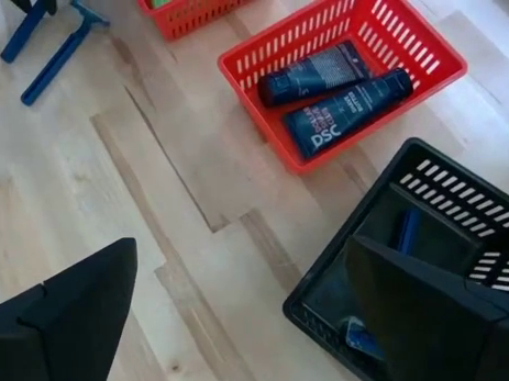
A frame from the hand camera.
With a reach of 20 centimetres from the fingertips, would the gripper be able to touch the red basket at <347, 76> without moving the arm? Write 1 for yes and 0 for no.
0
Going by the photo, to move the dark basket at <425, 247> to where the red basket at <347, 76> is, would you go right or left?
left
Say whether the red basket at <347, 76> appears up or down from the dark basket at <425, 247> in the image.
up
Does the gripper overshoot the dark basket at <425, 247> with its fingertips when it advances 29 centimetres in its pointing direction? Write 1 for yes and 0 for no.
1
